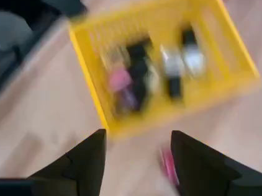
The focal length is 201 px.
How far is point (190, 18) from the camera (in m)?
0.23
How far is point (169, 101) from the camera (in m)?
0.23
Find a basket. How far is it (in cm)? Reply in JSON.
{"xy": [231, 47], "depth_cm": 19.6}
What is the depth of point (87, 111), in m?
0.23
